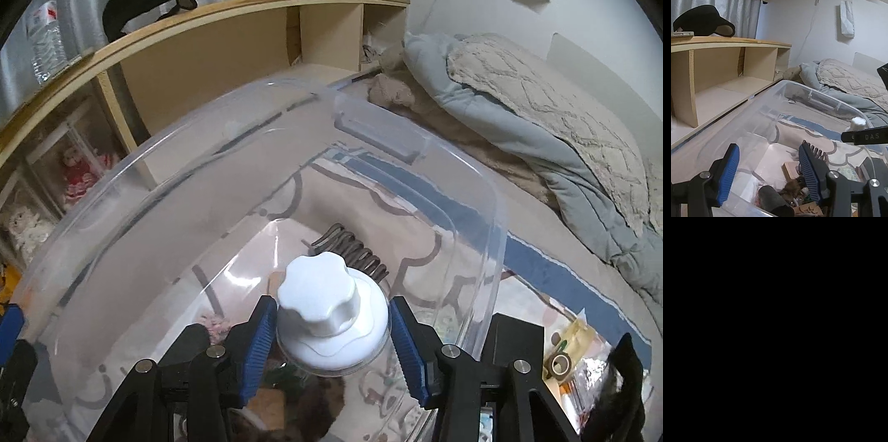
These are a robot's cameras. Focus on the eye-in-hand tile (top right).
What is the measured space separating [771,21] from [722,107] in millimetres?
997

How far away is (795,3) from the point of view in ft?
3.334

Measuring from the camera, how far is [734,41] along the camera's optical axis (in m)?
0.458

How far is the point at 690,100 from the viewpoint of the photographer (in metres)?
0.360

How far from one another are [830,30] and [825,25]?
61mm

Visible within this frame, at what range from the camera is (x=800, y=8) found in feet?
3.357

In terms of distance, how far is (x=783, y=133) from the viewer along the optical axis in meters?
0.506

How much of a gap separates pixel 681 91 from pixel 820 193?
441 millimetres

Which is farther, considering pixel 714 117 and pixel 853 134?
pixel 714 117

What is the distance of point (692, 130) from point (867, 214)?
46.9 centimetres

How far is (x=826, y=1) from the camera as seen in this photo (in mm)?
930

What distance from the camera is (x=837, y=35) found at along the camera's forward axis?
3.370 ft

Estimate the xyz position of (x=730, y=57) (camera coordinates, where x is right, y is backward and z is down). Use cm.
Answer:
(-30.9, -85.0, -33.3)

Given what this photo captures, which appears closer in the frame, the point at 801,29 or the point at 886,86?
the point at 886,86

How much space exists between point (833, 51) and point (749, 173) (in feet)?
3.705

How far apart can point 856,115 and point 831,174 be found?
35.2cm

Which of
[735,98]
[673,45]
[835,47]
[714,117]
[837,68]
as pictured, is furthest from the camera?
[835,47]

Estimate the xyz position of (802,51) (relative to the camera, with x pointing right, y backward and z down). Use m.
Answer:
(0.207, -1.171, -0.496)

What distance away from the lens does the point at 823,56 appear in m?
1.135

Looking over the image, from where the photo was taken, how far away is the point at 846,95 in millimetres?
744

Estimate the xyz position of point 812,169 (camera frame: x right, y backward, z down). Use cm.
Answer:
(2.2, -8.8, 4.0)

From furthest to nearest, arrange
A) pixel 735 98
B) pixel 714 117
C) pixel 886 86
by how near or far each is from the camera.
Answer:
pixel 735 98, pixel 714 117, pixel 886 86

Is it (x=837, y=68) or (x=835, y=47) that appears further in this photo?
(x=835, y=47)
